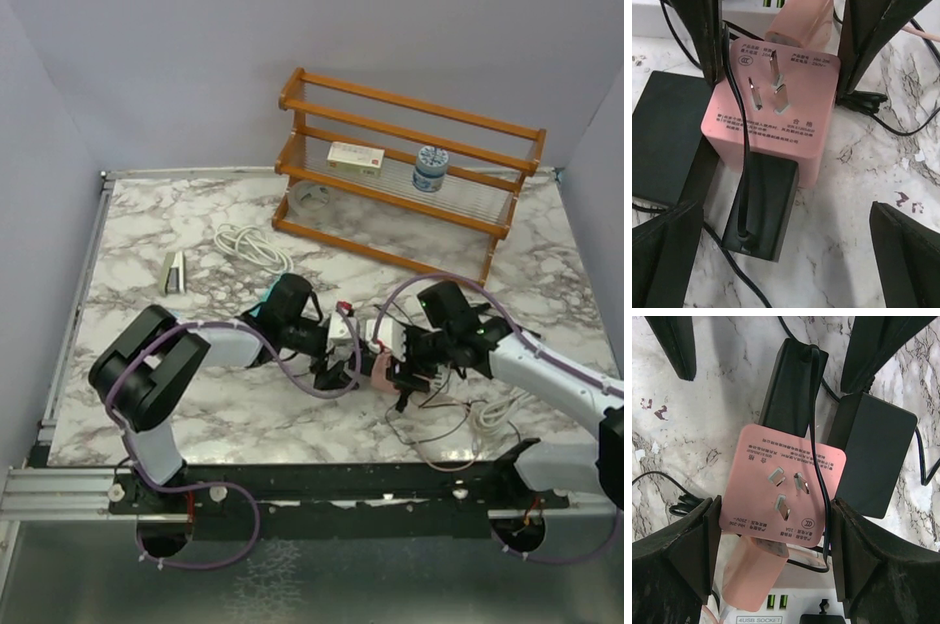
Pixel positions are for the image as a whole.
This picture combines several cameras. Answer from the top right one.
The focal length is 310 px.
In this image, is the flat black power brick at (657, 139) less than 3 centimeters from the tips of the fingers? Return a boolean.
false
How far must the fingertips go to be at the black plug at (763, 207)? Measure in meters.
Something like 0.011 meters.
